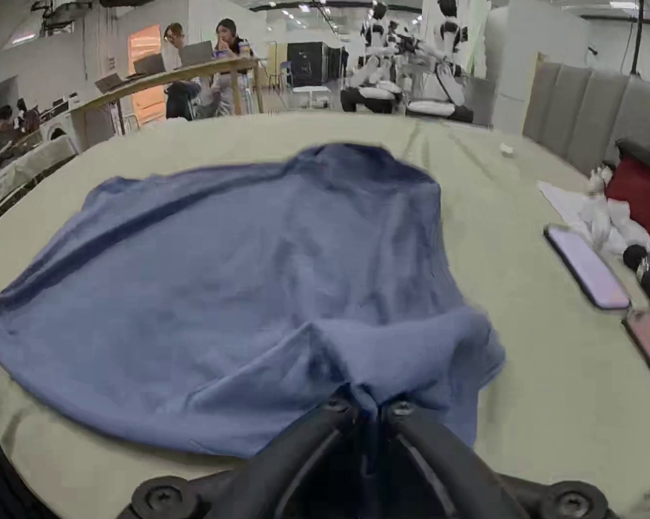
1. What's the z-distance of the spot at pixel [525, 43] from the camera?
Roughly 174.0 centimeters
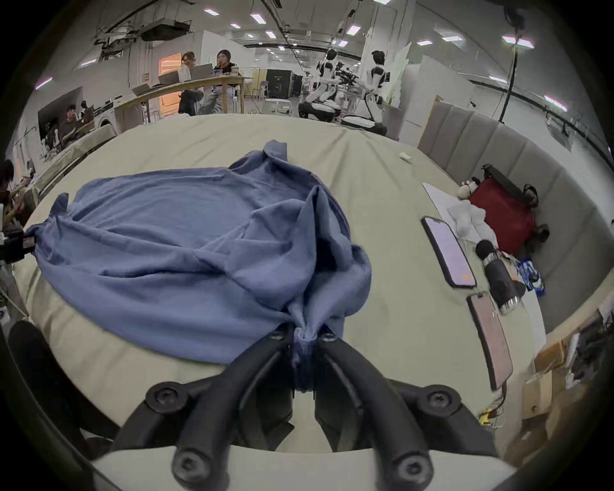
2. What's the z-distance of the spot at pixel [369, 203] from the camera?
Roughly 31.3 centimeters
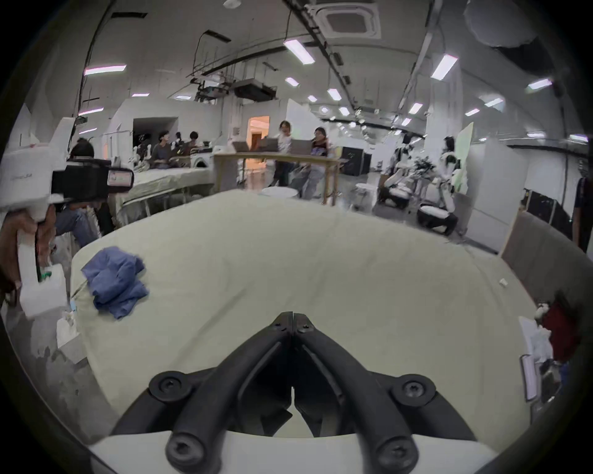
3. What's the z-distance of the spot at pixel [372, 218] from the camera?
Roughly 92.2 centimeters
